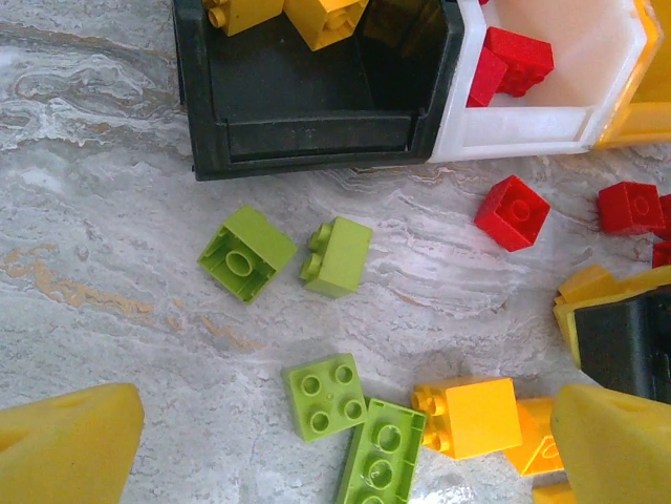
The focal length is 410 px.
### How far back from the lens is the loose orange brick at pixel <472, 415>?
0.192 m.

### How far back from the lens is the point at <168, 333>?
0.188 m.

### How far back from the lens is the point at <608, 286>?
0.246 m.

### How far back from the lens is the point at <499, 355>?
0.240 m.

